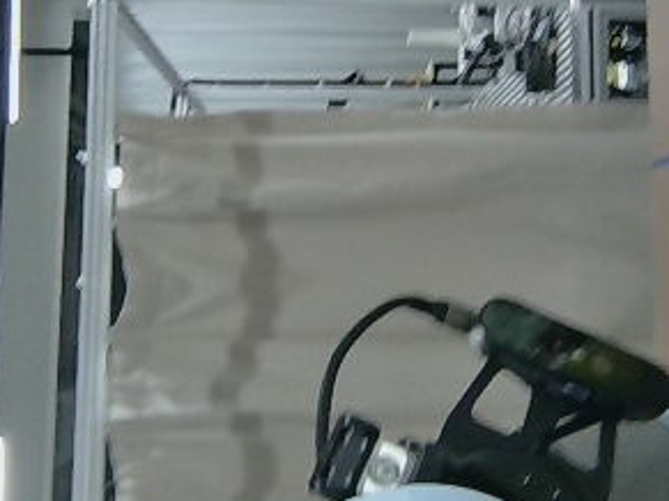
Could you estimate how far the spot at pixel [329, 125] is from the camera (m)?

2.04

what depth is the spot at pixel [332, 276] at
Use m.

2.05

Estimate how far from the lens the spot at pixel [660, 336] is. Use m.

1.41

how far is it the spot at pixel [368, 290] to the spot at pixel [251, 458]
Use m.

0.38

